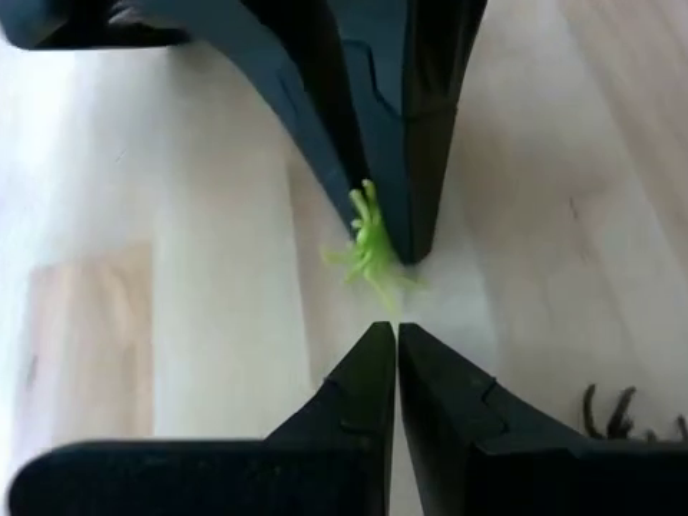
The point at 594,247 has a depth from the camera of 4.4 in.
Looking through the camera, the point at 667,85 is about 4.8 in away.
Judging by eye, the point at 12,397 is 5.2 in from the camera.
The actual distance between the point at 427,293 and the point at 664,323 is close to 2.1 in.
The 3D distance between the point at 478,128 and the point at 667,85 comes to 2.0 in.
